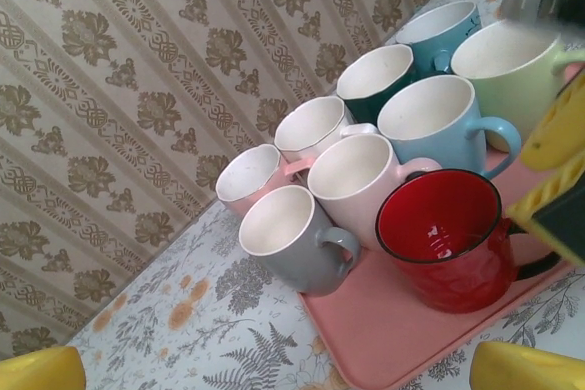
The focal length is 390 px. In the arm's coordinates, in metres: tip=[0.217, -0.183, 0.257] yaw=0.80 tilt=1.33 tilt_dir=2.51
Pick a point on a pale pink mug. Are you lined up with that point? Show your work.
Pale pink mug: at (356, 175)
Spot straight below the gripper: below the image
Offset right in the image ≈ 0.002 m
Offset up in the image ≈ 0.262 m
Image right, in the arm's axes = (cos(yaw), sin(yaw)) = (cos(0.80), sin(0.80)) = (0.697, 0.717)
Image up, in the arm's axes = (-sin(yaw), cos(yaw)) = (-0.717, 0.697)
Move = offset right * image right + offset up * image up = 0.002 * (0.697, 0.717) + 0.262 * (-0.717, 0.697) = (-0.186, 0.184) m
Target = tip + move = (0.217, -0.183) + (-0.186, 0.184) = (0.031, 0.001) m
Length of the move = sqrt((-0.186)^2 + 0.184^2) = 0.262 m
Lined up (within 0.02 m)? 0.262 >= 0.02, so no
